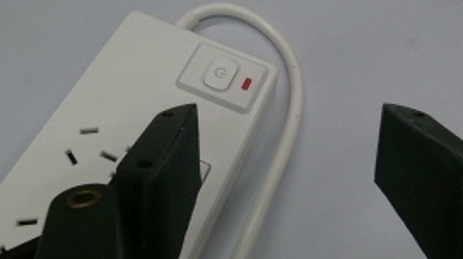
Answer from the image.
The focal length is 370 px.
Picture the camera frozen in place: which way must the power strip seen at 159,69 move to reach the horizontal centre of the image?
right
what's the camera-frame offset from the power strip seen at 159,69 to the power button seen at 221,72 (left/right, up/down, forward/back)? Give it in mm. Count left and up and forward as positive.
[-30, -2, -1]
